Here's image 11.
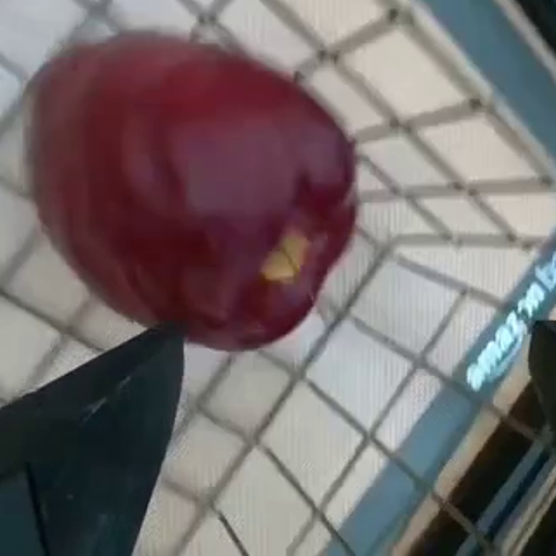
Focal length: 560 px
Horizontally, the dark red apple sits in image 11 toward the left.
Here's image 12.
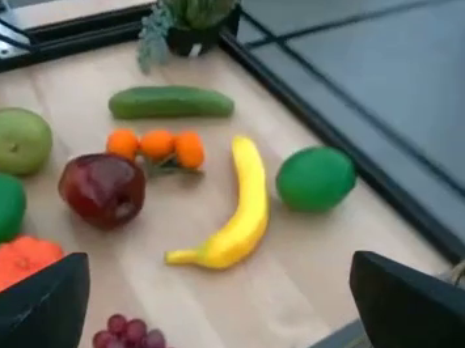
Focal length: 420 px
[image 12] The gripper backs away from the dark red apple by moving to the right.
